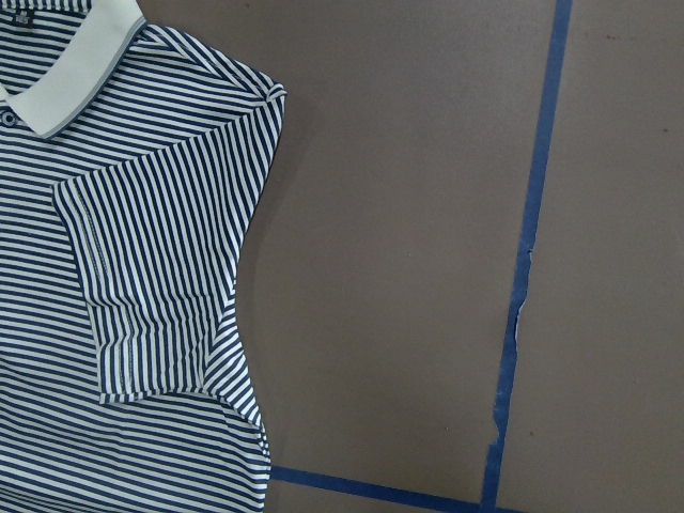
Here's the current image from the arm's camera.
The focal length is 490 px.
1. Under 20cm from the camera, the spot at (x=359, y=333)?
no
2. Tell me the distance from the camera to the spot at (x=636, y=48). Answer in cm. Reply in plain English.
Estimated at 33cm.
3. Tell me the distance from the viewpoint to the spot at (x=158, y=118). Answer in cm. Reply in plain English.
I'd estimate 36cm.
4. How far away does the spot at (x=399, y=17) sit from the point where this was shot in cm? Reply in plain English.
Roughly 34cm.
5. Report the point-to-point distance between the spot at (x=412, y=335) and the spot at (x=359, y=333). Answer in cm. Reply in plain English.
Roughly 4cm.
6. The spot at (x=576, y=313) is how far from the spot at (x=158, y=118) in cm? Reply in plain English.
I get 32cm.
7. how far away is the spot at (x=406, y=244) from the camera in this shot
Answer in cm. Reply in plain English.
Roughly 34cm from the viewpoint.
8. the depth at the spot at (x=576, y=313) in cm? Reply in plain English.
Maybe 33cm.
